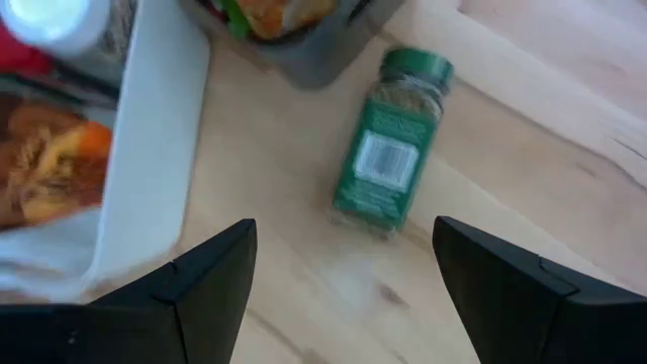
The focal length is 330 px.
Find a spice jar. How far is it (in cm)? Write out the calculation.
Location: (402, 106)
Opposite edges: (363, 224), (423, 50)
Size in pixels = √((423 - 363)² + (224 - 50)²) = 184 px
Real size ≈ 10.2 cm
Distance from the camera = focal length × real size / size in pixels = 330 × 10.2 / 184 = 18.3 cm
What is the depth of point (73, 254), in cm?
23.3
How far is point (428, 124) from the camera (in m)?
0.178
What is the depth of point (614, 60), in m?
0.201
